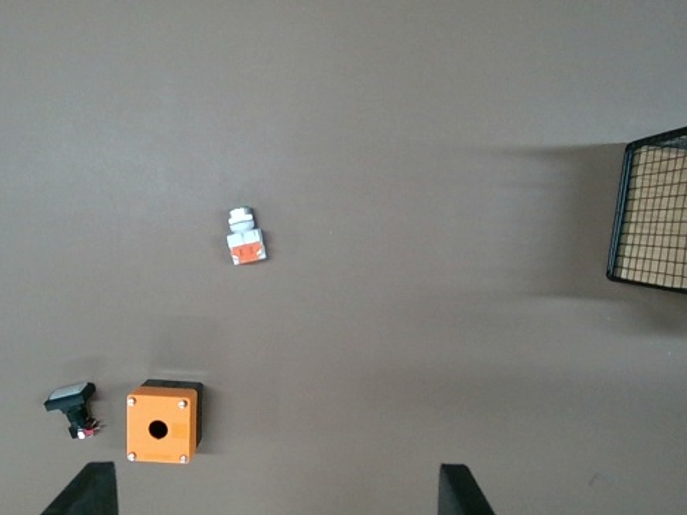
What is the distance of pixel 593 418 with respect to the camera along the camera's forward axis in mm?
661

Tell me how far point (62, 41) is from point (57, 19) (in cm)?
2.5

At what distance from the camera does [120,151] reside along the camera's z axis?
0.628 meters

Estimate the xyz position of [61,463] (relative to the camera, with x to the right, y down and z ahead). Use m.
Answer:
(-0.353, 0.258, 0.648)

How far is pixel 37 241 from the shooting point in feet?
2.069

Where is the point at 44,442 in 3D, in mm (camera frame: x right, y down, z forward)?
(-373, 230, 645)

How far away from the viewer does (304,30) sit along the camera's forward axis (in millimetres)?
627

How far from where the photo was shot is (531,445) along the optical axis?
661mm

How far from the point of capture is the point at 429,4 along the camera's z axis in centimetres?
63.0

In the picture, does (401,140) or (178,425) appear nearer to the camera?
(178,425)

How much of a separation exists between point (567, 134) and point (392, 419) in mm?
388

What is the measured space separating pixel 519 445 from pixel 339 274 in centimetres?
30.2

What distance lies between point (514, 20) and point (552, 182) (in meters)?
0.186

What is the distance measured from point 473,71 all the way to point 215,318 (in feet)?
1.348

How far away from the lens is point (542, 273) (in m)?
0.651

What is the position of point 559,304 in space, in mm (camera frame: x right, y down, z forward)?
(252, 55, 653)

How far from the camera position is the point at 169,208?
633 millimetres

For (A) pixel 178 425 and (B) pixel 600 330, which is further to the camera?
(B) pixel 600 330

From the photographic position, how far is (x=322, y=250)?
642 mm

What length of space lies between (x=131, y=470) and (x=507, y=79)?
2.117 feet
